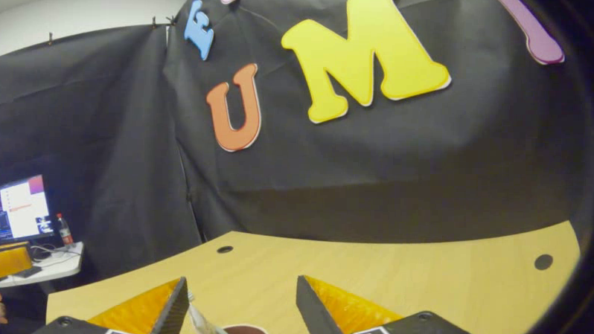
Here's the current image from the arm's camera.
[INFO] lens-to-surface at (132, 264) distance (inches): 37
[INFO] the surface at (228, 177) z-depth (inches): 34
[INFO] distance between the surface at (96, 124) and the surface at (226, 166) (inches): 31
